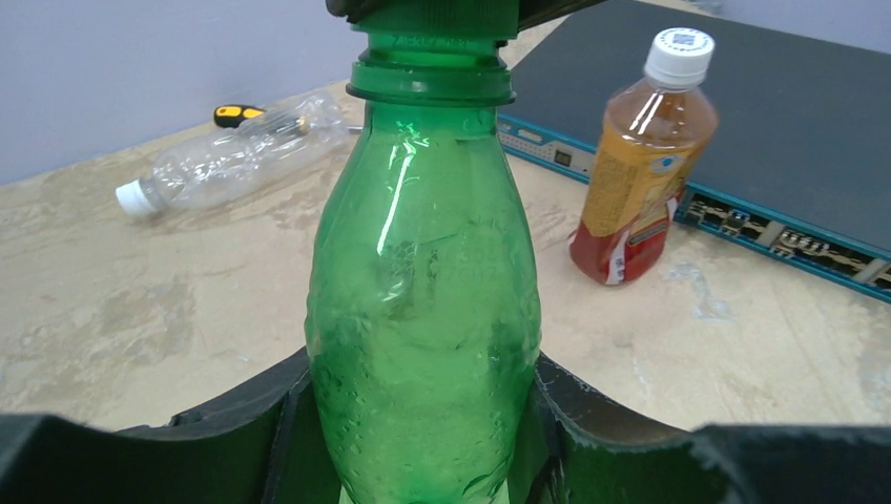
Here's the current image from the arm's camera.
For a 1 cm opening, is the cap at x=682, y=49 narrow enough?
No.

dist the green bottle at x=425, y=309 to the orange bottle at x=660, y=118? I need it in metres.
0.225 m.

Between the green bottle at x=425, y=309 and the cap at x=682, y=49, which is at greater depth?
The cap.

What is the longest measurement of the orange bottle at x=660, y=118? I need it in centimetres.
17.8 cm.

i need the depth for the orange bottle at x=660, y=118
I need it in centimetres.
25.1 cm.

